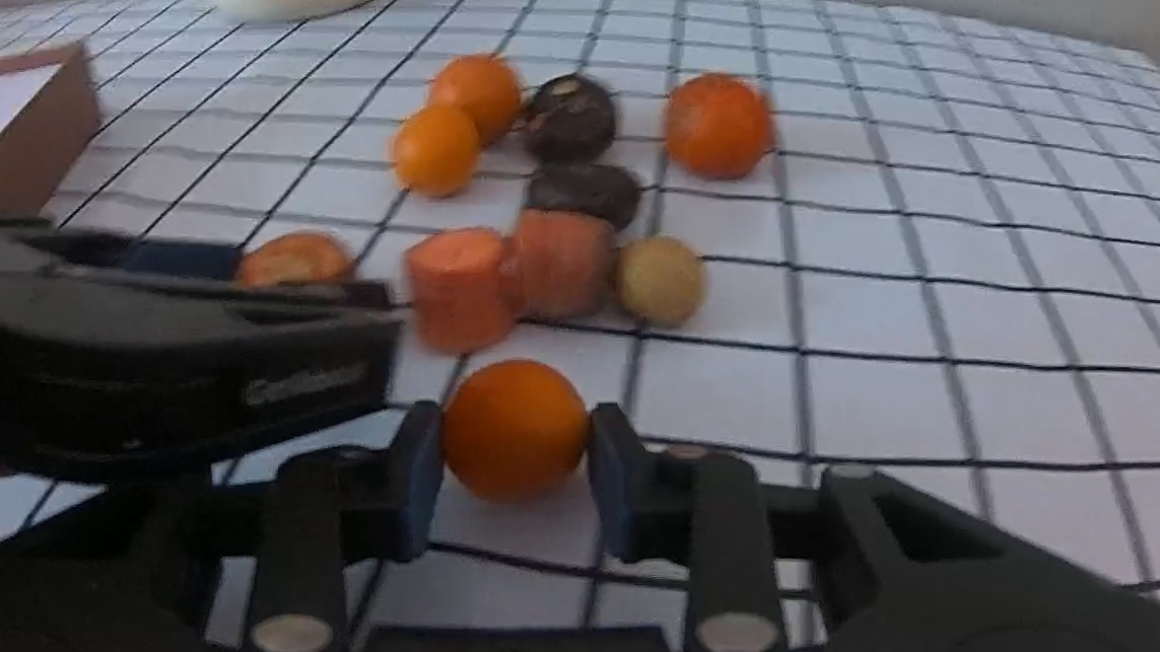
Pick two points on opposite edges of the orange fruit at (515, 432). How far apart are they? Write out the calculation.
Actual size: about 2.6 cm
Endpoints: (515, 360), (515, 500)
Apparent size = 500 - 360 = 140 px
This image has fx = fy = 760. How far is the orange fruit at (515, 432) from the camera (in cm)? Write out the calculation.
Distance from the camera = focal length * actual size / apparent size = 760 * 2.6 / 140 = 14.1 cm
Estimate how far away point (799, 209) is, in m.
0.266
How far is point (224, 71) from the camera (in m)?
0.405
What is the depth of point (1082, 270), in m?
0.225
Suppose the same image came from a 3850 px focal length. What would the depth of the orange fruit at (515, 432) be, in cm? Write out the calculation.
Distance from the camera = focal length * actual size / apparent size = 3850 * 2.6 / 140 = 71.5 cm
